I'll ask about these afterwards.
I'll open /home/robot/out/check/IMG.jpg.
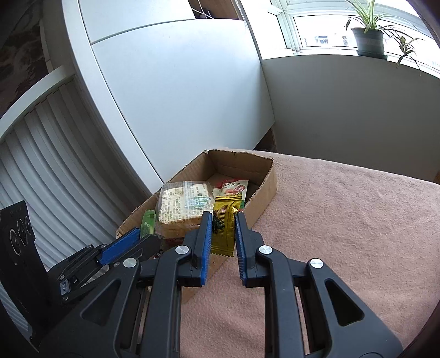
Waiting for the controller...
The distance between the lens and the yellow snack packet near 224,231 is 4.6 inches.
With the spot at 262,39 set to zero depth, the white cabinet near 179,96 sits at -8.3 inches.
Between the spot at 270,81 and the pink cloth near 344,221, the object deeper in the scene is the spot at 270,81.
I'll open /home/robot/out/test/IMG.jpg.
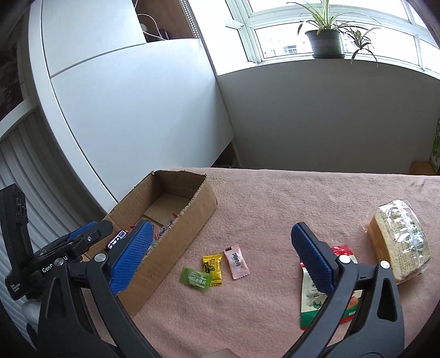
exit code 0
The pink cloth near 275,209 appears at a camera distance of 9.9 inches.
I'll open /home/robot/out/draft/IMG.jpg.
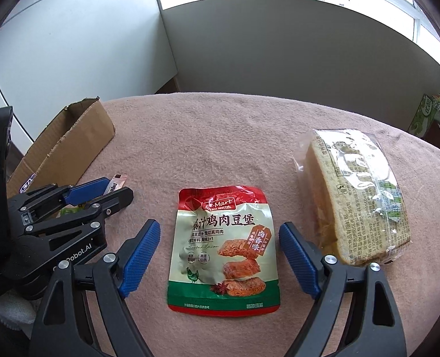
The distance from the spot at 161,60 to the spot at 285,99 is 22.9 inches.
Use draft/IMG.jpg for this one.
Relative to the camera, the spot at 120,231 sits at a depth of 5.4 inches.
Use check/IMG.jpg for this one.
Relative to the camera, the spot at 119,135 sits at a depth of 10.7 inches.
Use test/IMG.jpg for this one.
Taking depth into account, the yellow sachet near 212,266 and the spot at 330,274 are 6.8 inches apart.
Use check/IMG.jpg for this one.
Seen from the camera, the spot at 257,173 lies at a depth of 11.8 inches.
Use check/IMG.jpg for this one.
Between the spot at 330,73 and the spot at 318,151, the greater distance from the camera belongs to the spot at 318,151.
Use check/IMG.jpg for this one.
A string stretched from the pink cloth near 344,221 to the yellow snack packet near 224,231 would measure 7.8 inches.
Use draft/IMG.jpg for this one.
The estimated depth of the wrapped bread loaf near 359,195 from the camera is 3.4 inches.
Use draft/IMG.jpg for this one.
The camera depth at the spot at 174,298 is 3.9 inches.
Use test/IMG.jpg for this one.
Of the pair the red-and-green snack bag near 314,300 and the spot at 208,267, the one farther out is the spot at 208,267.
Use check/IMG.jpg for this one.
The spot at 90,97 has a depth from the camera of 8.3 inches.
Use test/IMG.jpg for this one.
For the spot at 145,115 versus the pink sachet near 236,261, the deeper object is the spot at 145,115.
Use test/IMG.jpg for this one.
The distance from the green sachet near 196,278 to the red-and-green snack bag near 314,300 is 5.8 inches.
